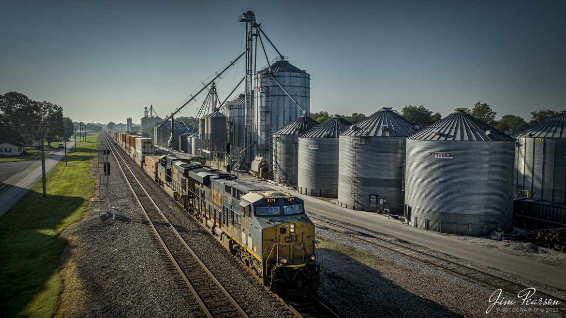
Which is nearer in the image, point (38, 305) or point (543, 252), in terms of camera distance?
point (38, 305)

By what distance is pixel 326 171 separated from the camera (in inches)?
1791

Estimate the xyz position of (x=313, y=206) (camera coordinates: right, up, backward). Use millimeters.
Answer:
(3421, -5307, -39000)

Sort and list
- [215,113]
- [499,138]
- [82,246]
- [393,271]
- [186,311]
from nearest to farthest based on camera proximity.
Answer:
[186,311] < [393,271] < [82,246] < [499,138] < [215,113]

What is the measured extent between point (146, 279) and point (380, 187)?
25.6 m

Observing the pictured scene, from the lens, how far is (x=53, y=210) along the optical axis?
35531mm

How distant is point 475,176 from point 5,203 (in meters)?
46.7

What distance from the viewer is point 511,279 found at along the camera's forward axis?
19484mm

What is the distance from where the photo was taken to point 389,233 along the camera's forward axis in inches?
1133

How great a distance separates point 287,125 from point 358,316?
45.5 metres

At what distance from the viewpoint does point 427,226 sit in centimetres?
3027

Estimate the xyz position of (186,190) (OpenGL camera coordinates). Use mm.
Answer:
(-9001, -2941, -32500)

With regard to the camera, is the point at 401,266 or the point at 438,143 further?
the point at 438,143

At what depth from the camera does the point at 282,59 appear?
64875mm

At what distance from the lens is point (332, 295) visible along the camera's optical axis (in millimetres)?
16609

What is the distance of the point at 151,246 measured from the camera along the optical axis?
23.5 metres

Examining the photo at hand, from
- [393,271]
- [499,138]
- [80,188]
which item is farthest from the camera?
[80,188]

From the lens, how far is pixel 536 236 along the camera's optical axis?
26703 mm

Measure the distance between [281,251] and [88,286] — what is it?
33.3ft

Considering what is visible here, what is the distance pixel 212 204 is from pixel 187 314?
10774mm

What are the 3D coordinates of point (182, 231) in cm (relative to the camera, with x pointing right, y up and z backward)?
(-770, -558, -2686)

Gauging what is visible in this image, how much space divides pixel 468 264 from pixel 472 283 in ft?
10.4

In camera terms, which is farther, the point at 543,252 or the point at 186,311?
the point at 543,252
